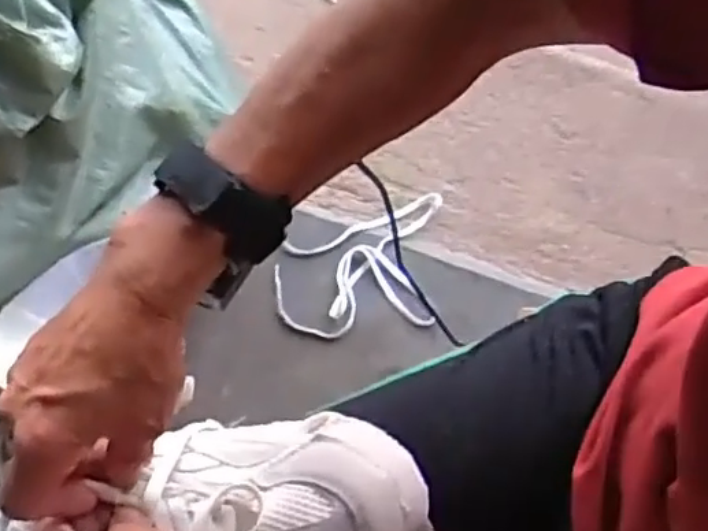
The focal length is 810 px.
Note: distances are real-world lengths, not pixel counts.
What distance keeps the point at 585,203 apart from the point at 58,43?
0.649 metres

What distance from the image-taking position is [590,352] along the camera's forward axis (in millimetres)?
477

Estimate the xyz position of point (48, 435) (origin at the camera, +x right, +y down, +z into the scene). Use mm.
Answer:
(-126, 70, 335)

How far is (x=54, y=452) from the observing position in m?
0.339

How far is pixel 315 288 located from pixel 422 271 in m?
0.134

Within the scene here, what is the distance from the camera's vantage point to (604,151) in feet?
3.401

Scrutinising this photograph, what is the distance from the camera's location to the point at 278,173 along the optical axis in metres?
0.347

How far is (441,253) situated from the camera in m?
1.020

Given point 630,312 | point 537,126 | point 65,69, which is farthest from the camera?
point 537,126

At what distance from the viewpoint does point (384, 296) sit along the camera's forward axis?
0.998 meters

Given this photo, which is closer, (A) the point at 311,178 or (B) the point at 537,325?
(A) the point at 311,178

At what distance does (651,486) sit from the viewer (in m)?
0.395

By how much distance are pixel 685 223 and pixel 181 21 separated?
664mm

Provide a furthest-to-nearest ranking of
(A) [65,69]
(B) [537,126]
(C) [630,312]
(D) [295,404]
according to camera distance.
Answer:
1. (B) [537,126]
2. (D) [295,404]
3. (A) [65,69]
4. (C) [630,312]

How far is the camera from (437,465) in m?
0.495

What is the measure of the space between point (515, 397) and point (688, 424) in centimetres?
12.1

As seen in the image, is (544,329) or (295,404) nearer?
(544,329)

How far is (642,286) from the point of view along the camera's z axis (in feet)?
1.656

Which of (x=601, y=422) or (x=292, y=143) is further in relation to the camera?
(x=601, y=422)

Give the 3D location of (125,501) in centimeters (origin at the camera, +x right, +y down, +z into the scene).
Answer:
(-11.2, 11.6, 40.0)

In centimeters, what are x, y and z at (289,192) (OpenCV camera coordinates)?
(-2.8, -3.2, 35.4)

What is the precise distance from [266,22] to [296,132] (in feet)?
2.865

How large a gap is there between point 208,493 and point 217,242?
0.151 metres
